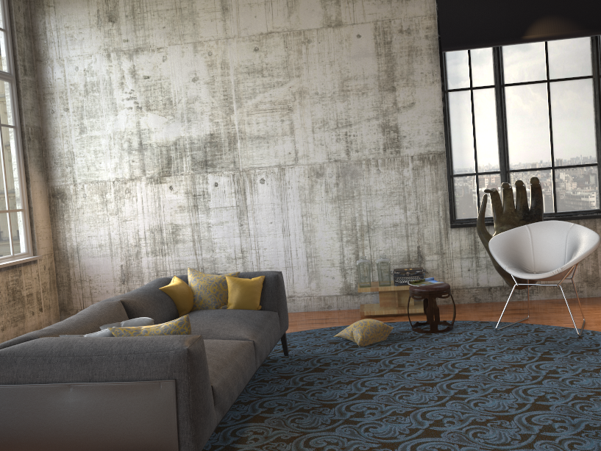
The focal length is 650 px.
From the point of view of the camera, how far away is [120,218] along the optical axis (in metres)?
8.48

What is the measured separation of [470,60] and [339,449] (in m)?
5.57

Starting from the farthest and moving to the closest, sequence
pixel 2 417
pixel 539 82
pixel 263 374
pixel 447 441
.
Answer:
1. pixel 539 82
2. pixel 263 374
3. pixel 447 441
4. pixel 2 417

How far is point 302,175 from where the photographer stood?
8179 mm

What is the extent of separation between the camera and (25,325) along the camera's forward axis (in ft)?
25.6

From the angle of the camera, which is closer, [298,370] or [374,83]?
[298,370]

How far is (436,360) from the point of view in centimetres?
563

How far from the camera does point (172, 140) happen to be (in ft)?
27.4

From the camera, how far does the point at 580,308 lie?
7.31m

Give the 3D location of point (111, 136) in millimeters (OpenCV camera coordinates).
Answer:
(-2466, -1161, 8422)

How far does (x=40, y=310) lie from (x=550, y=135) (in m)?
6.67

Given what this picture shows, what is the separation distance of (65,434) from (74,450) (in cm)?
10

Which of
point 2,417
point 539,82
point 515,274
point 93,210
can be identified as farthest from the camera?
point 93,210

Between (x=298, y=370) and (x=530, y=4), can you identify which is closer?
(x=298, y=370)

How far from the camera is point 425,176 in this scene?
8014mm

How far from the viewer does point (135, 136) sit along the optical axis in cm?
839

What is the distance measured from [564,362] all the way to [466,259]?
278 centimetres

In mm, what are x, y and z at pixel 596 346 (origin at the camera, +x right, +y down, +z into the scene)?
(2558, 1045, 5740)

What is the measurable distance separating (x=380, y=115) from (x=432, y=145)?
0.73 metres

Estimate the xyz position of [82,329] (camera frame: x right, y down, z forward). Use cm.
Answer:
(-138, 66, 408)

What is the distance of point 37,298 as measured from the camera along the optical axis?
26.7ft

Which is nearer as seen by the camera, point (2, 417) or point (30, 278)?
point (2, 417)

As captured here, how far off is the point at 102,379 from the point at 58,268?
5.75 meters
